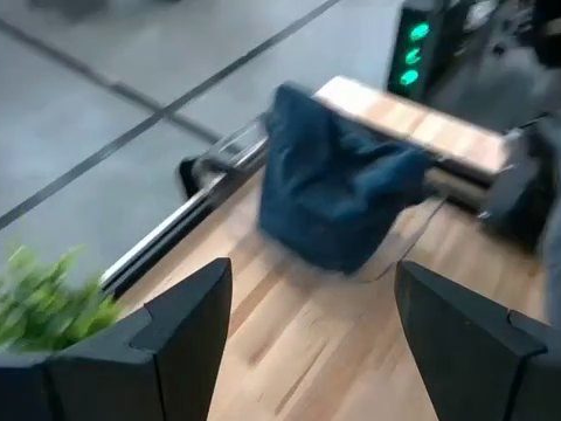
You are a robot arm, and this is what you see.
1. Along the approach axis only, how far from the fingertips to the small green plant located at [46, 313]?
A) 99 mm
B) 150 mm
B
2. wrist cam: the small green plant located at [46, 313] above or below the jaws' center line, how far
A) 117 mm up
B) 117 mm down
B
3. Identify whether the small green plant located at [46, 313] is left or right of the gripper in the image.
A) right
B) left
B
